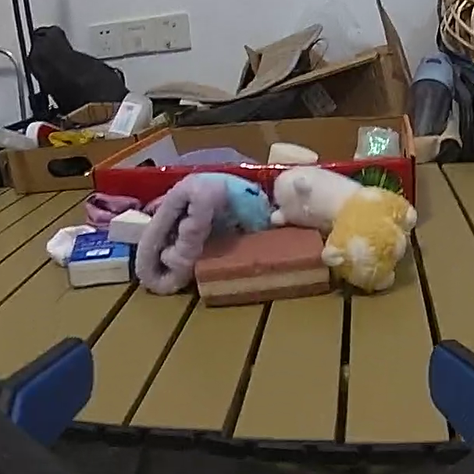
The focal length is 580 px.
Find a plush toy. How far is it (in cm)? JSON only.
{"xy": [368, 240], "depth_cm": 40.7}
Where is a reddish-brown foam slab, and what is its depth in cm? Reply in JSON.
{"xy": [281, 251], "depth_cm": 43.9}
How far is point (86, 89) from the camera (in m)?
1.139
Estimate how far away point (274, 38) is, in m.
1.280
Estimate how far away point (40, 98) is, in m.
1.153
